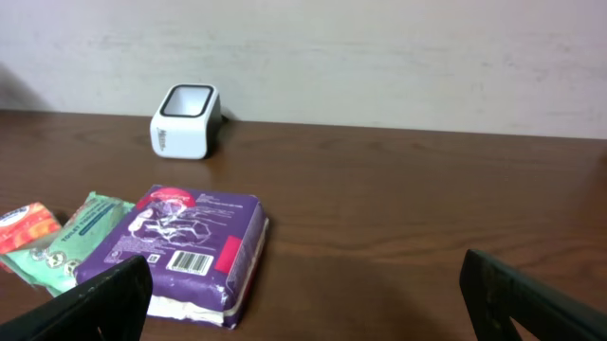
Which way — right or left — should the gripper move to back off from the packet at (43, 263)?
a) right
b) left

a) right

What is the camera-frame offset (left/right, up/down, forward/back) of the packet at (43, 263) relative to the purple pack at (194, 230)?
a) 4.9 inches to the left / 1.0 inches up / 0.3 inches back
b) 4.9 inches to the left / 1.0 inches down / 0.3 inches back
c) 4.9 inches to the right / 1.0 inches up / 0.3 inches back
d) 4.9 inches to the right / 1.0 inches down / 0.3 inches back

b) 4.9 inches to the left / 1.0 inches down / 0.3 inches back

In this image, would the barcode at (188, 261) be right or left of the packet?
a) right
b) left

a) right

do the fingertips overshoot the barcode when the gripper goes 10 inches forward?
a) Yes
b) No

a) Yes

